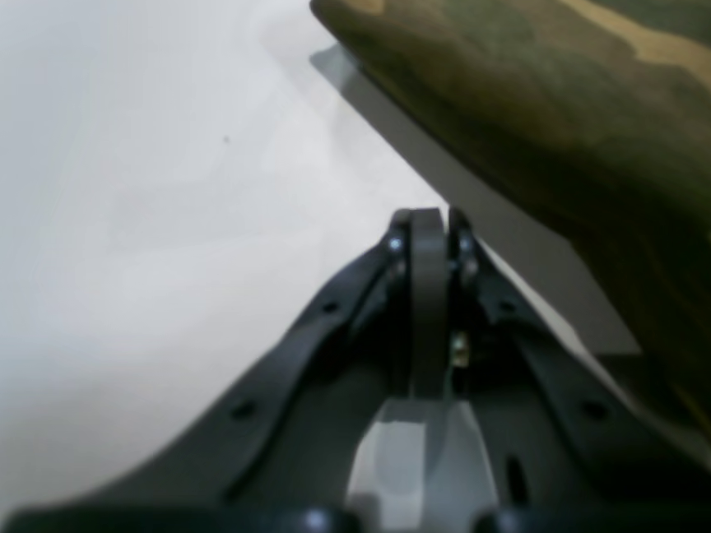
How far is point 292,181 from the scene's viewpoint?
0.129 metres

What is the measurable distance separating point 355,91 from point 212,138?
0.138ft

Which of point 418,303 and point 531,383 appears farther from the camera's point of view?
point 418,303

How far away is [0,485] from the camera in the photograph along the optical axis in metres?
0.122

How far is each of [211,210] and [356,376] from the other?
2.65 inches

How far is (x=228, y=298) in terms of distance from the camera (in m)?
0.125

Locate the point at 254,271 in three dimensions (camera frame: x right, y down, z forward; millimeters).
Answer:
(-26, 1, 126)

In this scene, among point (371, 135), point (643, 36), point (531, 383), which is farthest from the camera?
point (371, 135)

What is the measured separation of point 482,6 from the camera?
0.105 meters

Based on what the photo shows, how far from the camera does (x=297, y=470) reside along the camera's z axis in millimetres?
69

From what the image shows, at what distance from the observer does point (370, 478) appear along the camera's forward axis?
11.9 centimetres

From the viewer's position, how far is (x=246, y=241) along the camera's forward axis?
12.7 cm

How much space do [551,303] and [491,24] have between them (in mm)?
74

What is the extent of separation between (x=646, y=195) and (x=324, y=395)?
81 millimetres

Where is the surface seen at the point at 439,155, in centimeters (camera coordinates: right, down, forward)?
(2.5, -3.2, 12.7)

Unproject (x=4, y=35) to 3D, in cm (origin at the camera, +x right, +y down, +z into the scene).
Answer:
(-9.8, -6.6, 14.2)

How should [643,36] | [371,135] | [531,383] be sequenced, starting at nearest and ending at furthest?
[531,383] < [643,36] < [371,135]

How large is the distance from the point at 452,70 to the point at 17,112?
120mm

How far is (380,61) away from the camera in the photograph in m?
0.119

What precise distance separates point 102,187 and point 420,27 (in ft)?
0.310

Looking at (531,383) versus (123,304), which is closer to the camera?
(531,383)

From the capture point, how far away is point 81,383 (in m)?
0.125

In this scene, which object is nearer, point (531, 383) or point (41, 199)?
point (531, 383)
